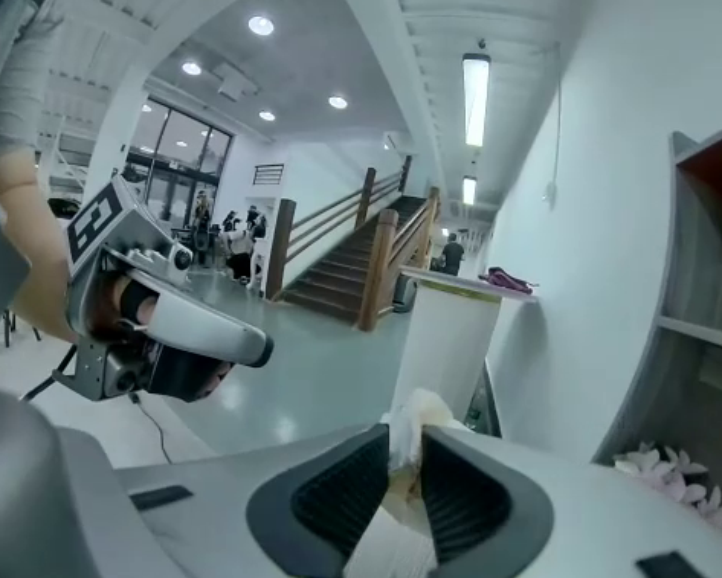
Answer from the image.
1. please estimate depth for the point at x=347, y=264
Its depth is about 3.412 m.
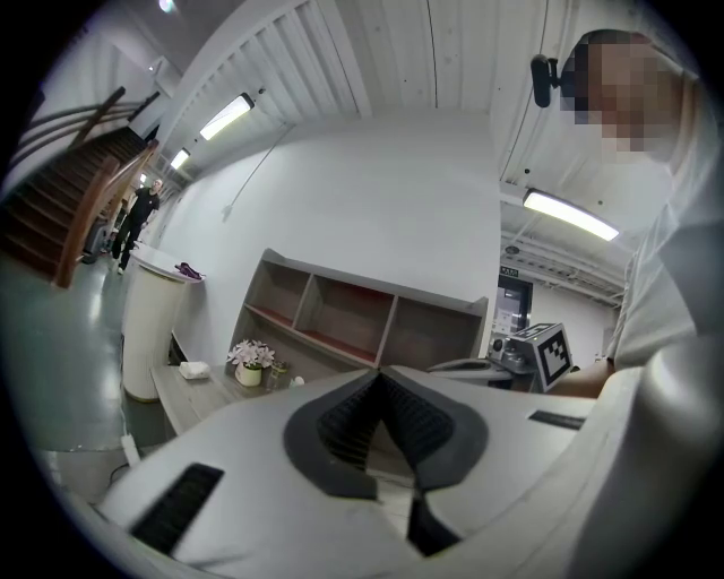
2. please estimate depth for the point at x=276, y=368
Its depth is about 0.588 m.
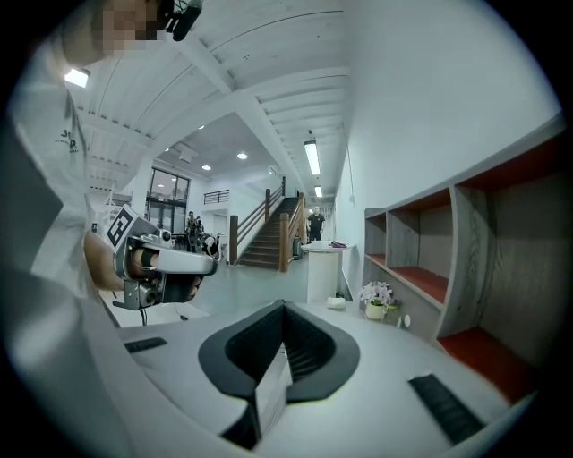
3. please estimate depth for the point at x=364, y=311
Its depth is about 0.632 m.
